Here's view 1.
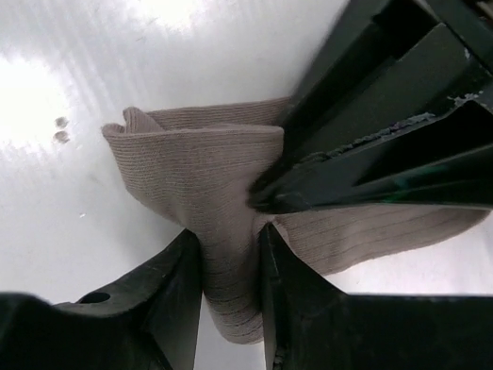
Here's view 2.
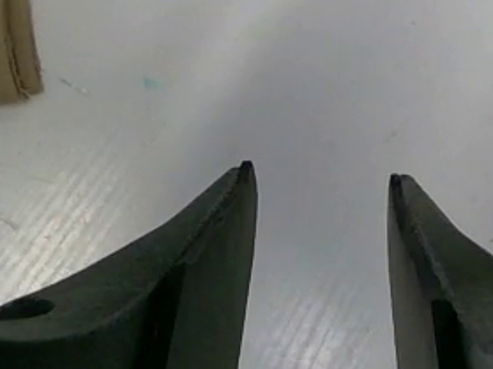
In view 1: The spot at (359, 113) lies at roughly 99 mm from the camera.
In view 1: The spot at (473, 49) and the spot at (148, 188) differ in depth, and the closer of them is the spot at (473, 49).
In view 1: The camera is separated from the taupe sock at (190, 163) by 114 mm.
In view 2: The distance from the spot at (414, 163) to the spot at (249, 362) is 124 mm.
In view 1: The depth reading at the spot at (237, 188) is 123 mm.
